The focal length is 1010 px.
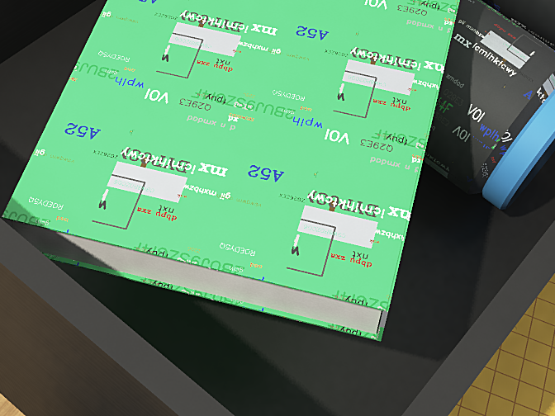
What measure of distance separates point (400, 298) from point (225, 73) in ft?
0.49

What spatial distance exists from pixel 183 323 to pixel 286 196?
103 mm

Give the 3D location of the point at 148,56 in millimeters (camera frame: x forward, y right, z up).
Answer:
(436, -56, 65)

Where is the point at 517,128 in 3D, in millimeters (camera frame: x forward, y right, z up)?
(481, 115, 38)

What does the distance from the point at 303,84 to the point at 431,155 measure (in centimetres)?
10.9

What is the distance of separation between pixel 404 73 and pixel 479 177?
0.09 m

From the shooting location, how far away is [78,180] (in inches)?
15.80

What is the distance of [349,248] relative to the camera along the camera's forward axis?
1.270 feet

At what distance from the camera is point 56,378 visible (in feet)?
1.24

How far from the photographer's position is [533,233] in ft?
1.76

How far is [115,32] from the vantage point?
1.453 feet

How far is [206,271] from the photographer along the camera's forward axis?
390 mm

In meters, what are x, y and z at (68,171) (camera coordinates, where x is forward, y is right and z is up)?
(0.404, -0.083, 0.015)

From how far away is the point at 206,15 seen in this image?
0.45 meters

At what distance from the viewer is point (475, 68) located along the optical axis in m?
0.48

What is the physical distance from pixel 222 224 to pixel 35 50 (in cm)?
20.7

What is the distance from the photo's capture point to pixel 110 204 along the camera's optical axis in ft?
1.30

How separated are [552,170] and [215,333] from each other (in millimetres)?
222
